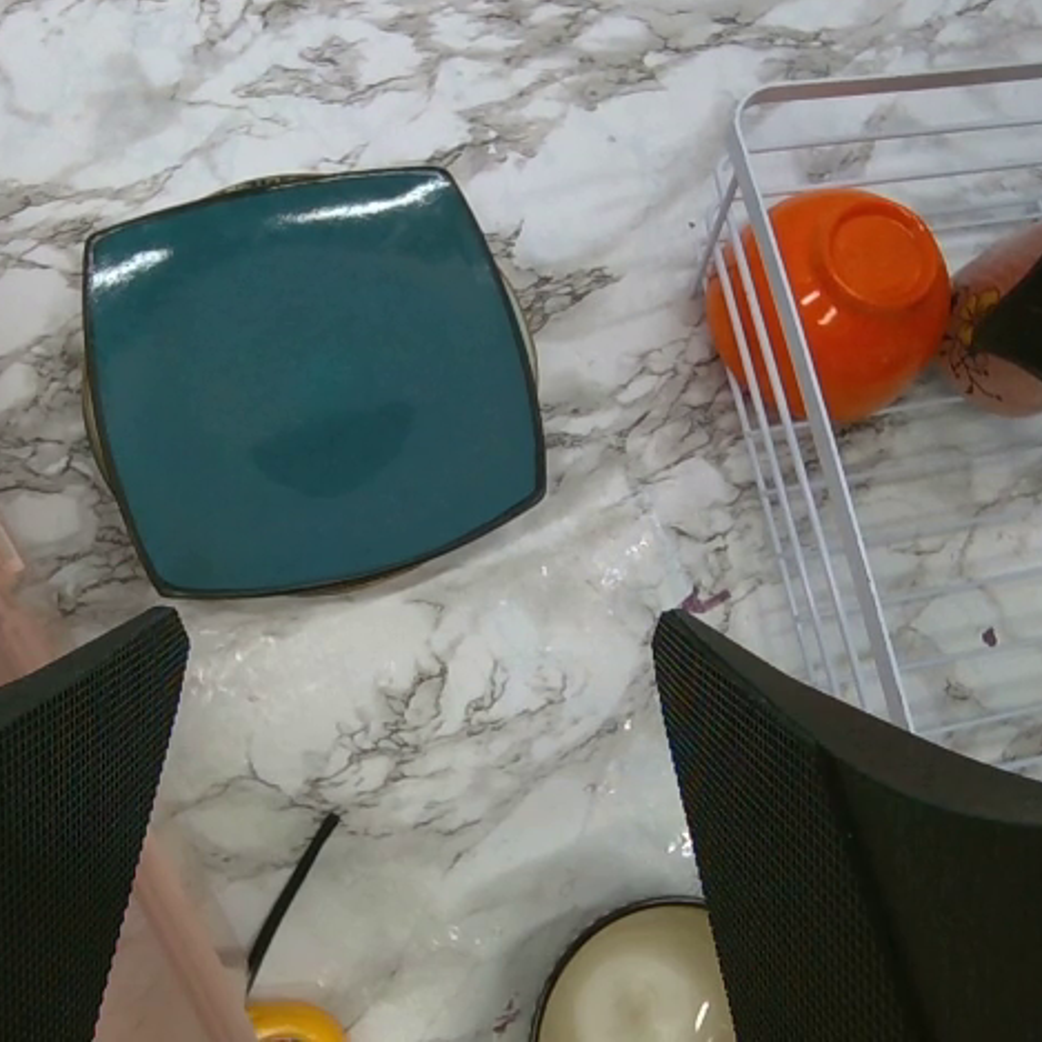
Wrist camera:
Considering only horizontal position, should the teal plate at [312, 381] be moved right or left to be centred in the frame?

right

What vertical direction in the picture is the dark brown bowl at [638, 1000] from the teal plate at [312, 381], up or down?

down

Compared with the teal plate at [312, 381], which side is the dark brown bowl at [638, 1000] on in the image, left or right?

right

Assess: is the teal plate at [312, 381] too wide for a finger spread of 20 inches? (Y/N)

N

